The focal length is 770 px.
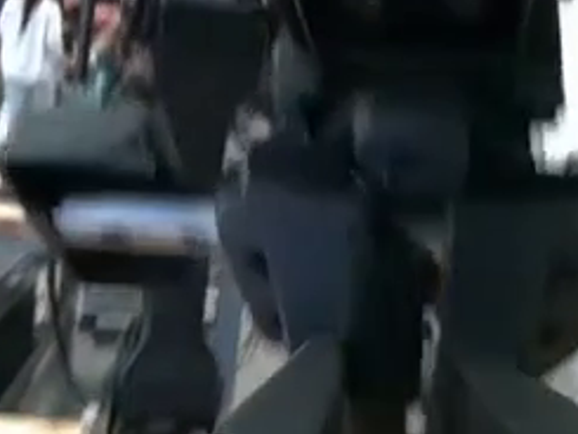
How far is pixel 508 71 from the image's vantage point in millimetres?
152

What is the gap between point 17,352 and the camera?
2.30 metres

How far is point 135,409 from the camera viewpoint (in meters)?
0.59

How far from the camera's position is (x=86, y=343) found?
112.45 inches

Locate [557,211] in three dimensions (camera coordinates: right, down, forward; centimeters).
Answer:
(5.4, -0.1, 15.1)

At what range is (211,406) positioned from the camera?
607 millimetres

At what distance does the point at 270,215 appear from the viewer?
0.16 meters

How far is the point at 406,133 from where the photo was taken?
150 millimetres

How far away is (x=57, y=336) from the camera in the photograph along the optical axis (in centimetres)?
269.0

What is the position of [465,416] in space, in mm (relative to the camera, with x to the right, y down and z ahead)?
(20, 23, 86)

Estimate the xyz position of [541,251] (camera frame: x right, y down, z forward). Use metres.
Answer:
(0.051, 0.007, 0.150)

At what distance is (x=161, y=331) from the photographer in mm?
591
